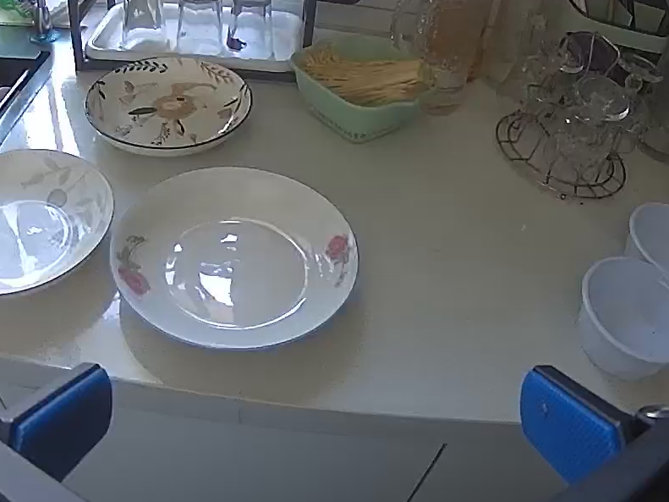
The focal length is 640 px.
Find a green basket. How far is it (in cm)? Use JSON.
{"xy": [358, 91], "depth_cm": 68.6}
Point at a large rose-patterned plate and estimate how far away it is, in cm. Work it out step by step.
Position in the image: (235, 268)
Opposite edges: (111, 258), (359, 258)
Size in the image = 359 - 111 = 248 px
True size ≈ 20.6 cm
Depth = focal length · true size / size in the image = 640 · 20.6 / 248 = 53.2 cm
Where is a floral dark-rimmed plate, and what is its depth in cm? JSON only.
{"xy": [169, 105], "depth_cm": 71.2}
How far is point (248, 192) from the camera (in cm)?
58.6
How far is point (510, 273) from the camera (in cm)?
59.1
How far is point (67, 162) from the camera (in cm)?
59.2
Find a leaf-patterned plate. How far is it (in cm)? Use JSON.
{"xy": [15, 222], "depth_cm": 56.1}
